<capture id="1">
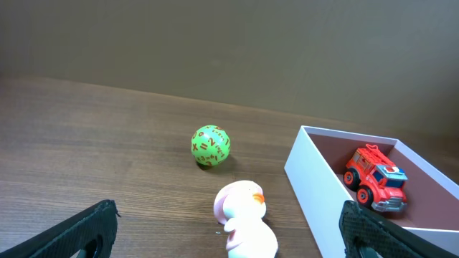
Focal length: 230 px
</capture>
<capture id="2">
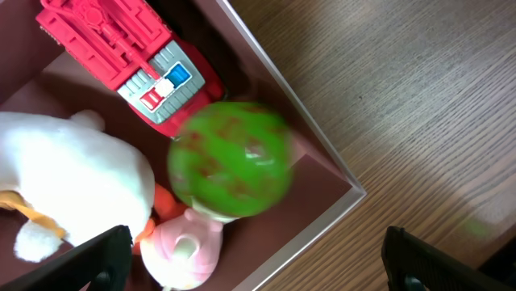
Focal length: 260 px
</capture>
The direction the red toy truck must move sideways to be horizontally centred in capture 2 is right.
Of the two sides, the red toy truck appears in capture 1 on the right.
